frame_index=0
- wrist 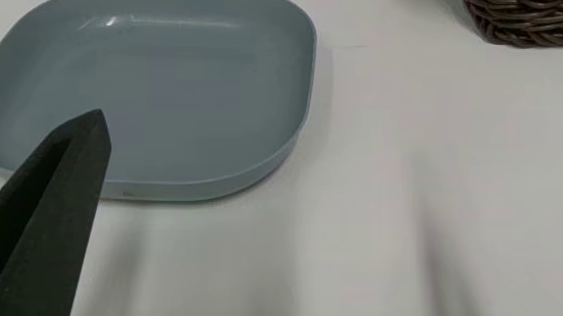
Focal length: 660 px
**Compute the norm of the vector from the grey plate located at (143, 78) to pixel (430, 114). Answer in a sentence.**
Going straight from the grey plate located at (143, 78) to pixel (430, 114) covers 132mm.

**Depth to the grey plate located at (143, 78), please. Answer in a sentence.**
The camera depth at the grey plate located at (143, 78) is 306mm.

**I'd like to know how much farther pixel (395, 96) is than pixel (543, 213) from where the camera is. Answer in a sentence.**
Taking pixel (543, 213) as the reference, pixel (395, 96) is farther away by 55mm.

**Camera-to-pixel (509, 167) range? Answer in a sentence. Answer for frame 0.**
The camera is separated from pixel (509, 167) by 261mm.

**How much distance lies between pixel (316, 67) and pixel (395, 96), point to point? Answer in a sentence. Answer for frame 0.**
The Euclidean distance from pixel (316, 67) to pixel (395, 96) measures 42mm.

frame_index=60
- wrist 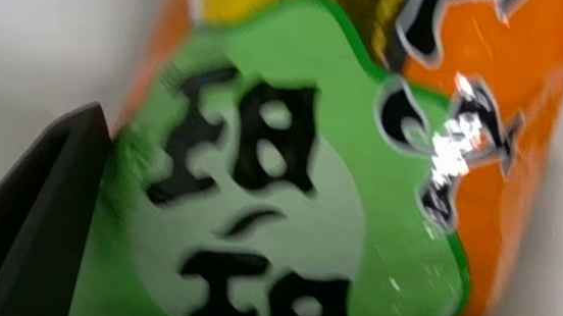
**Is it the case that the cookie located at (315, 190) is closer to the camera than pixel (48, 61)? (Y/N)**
Y

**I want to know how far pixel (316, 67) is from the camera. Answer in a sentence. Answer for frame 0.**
Pixel (316, 67) appears at a camera distance of 314mm.

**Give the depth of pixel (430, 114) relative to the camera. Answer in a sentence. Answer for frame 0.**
The range from the camera to pixel (430, 114) is 286mm.

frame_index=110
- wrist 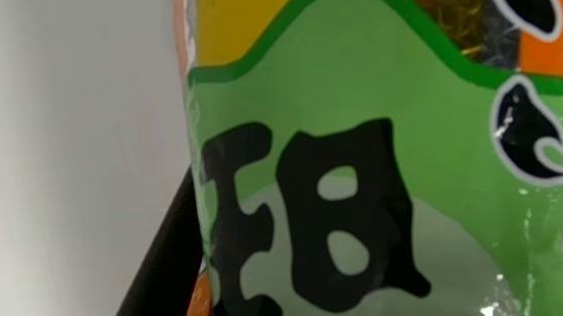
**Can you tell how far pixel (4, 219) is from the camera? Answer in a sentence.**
In this image, the depth of pixel (4, 219) is roughly 313mm.

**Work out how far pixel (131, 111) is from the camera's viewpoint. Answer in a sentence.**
The z-distance from the camera to pixel (131, 111) is 320mm.

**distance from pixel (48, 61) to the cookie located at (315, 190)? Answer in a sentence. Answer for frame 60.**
The vector from pixel (48, 61) to the cookie located at (315, 190) has a length of 100mm.

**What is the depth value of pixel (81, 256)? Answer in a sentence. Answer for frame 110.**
Measured from the camera, pixel (81, 256) is 310mm away.

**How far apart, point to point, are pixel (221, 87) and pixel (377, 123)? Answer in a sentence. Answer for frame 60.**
Pixel (377, 123) lies at a distance from pixel (221, 87) of about 26mm.

